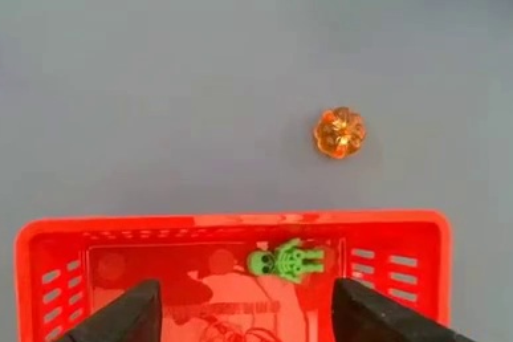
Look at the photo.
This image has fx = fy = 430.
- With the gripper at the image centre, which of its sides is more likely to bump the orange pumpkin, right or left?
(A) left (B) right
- B
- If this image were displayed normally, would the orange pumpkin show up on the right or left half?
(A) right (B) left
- A
